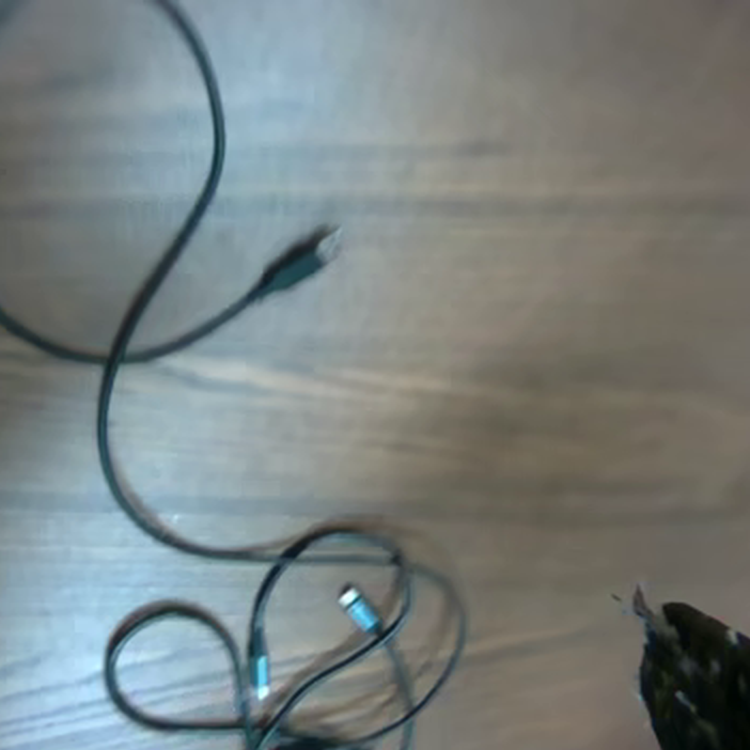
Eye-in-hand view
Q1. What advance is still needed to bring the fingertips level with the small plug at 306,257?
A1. 10.0 in

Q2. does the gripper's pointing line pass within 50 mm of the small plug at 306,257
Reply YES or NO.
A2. YES

